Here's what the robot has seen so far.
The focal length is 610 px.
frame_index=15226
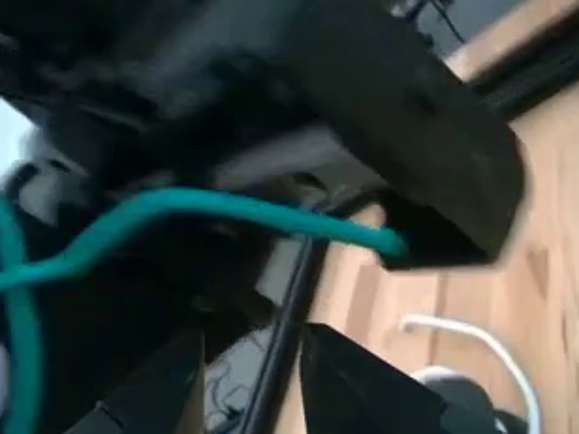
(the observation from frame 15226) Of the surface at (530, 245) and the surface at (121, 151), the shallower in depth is the surface at (121, 151).
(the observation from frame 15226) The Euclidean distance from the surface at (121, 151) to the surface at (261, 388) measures 37.9 centimetres.
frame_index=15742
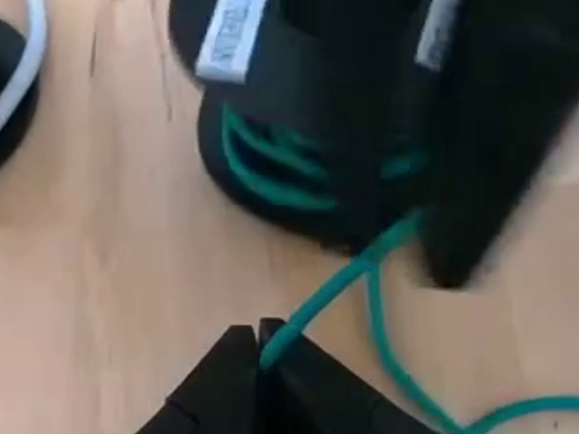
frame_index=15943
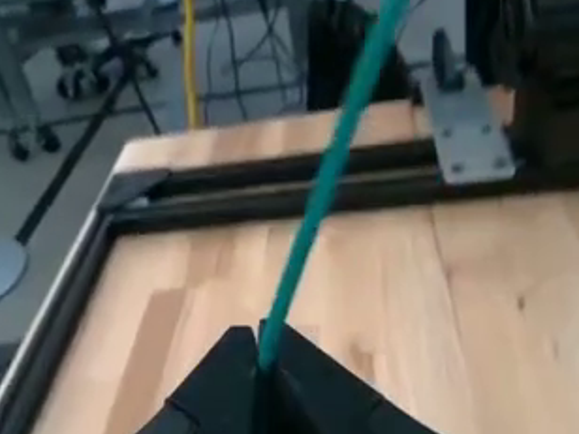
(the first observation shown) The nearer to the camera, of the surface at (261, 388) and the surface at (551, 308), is the surface at (551, 308).
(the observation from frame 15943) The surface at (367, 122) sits 60.0 centimetres from the camera.
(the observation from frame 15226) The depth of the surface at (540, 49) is 49.1 centimetres.
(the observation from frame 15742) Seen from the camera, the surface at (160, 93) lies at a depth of 15.2 centimetres.
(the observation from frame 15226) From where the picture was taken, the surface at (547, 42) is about 49.1 centimetres away.
